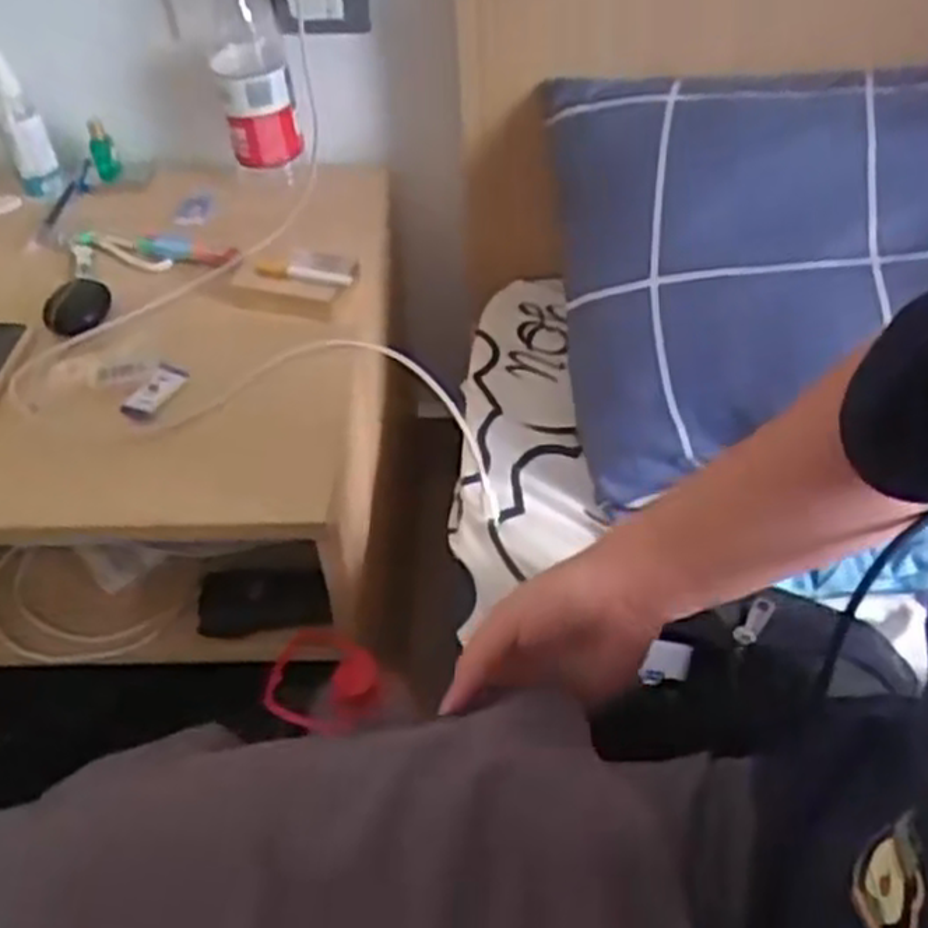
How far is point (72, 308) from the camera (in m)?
0.775
